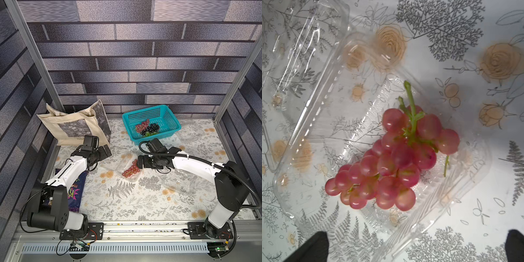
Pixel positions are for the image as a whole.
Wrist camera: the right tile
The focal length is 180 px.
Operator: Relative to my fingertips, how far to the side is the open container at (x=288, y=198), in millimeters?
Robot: left 182 mm
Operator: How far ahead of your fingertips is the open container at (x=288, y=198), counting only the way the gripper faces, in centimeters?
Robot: approximately 13.1 cm
